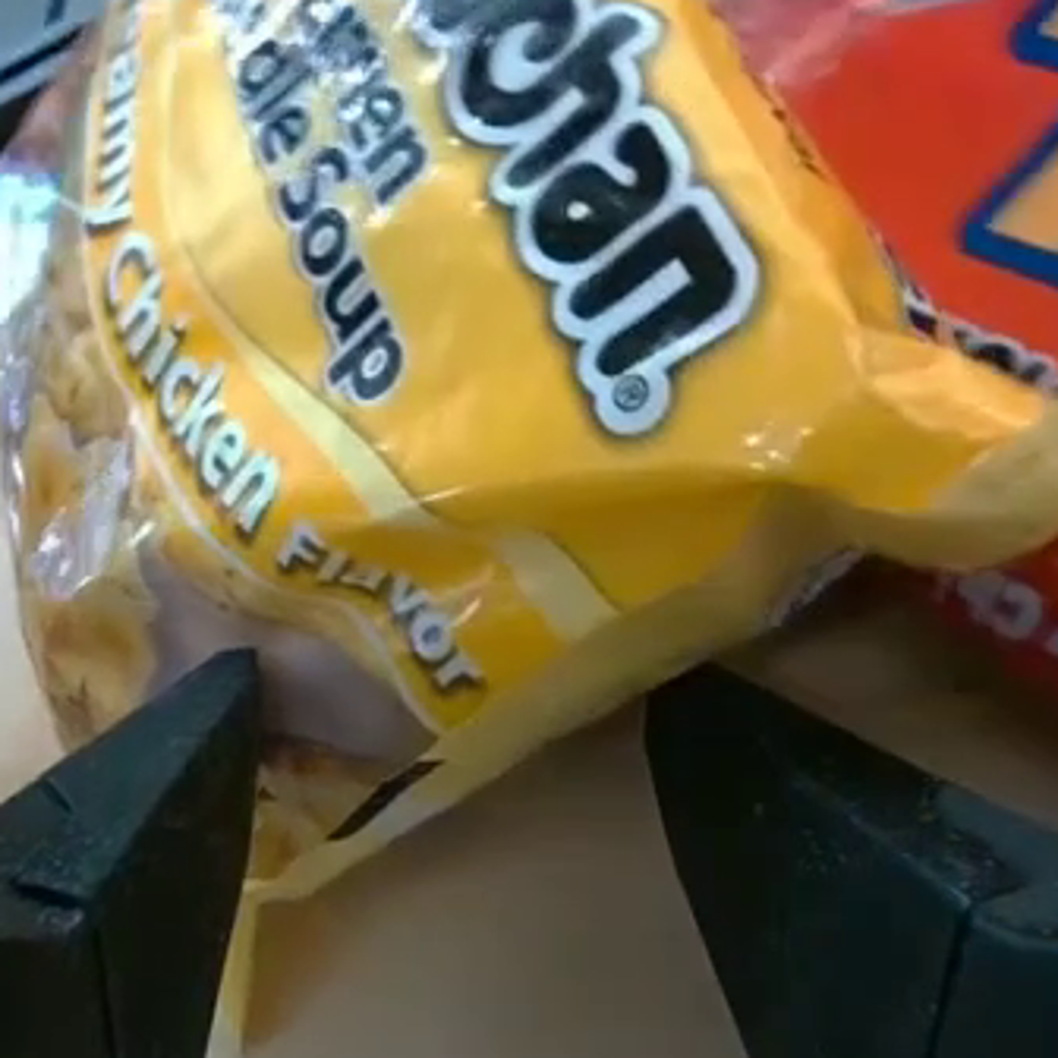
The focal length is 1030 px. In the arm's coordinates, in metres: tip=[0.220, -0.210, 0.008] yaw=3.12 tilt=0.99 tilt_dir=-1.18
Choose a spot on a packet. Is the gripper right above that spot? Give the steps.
Packet: at (473, 398)
Spot straight below the gripper: (480, 713)
Gap right in the image ≈ 0.016 m
Gap up in the image ≈ 0.014 m
Image right, in the arm's axes = (cos(yaw), sin(yaw)) = (cos(3.12), sin(3.12)) = (-1.000, 0.022)
Image up, in the arm's axes = (-sin(yaw), cos(yaw)) = (-0.022, -1.000)
Move = gap right * image right + gap up * image up = 0.016 * (-1.000, 0.022) + 0.014 * (-0.022, -1.000) = (-0.016, -0.014) m
Target = tip + move = (0.220, -0.210) + (-0.016, -0.014) = (0.204, -0.224) m
Distance to move = sqrt((-0.016)^2 + (-0.014)^2) = 0.021 m
Lined up (within 0.02 m)? 0.021 >= 0.02, so no
